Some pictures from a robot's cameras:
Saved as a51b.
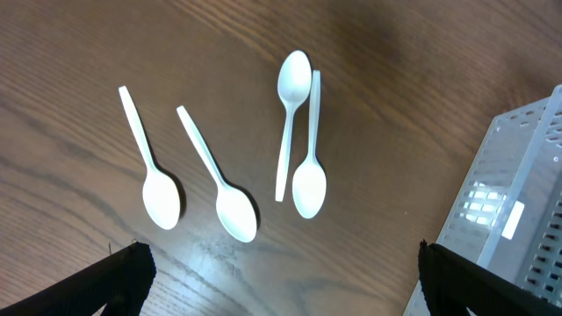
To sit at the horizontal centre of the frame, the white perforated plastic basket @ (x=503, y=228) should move left.
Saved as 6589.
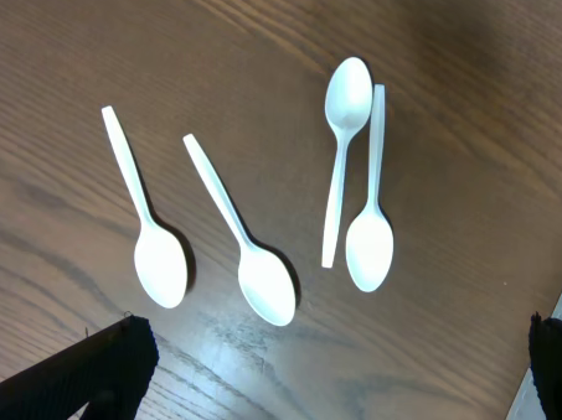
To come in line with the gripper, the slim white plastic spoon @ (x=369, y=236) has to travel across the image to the left.
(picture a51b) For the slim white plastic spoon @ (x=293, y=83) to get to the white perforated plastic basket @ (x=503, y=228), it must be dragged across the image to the right.
